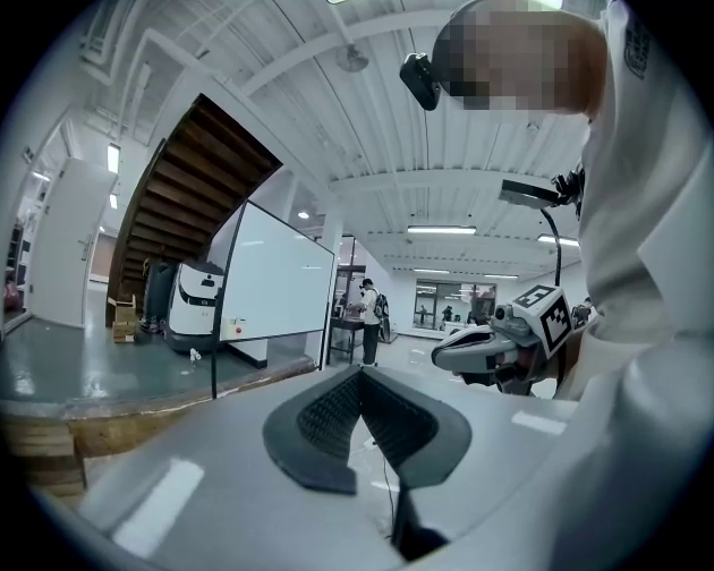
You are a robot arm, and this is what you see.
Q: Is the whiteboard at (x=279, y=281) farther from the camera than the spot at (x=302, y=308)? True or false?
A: false
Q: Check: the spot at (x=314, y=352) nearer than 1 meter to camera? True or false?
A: false
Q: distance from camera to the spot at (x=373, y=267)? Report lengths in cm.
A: 489.8 centimeters
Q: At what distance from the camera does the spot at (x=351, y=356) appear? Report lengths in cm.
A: 273.2 centimeters
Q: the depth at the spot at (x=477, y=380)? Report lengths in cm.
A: 20.5 centimeters
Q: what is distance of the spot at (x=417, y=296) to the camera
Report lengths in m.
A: 4.811 meters
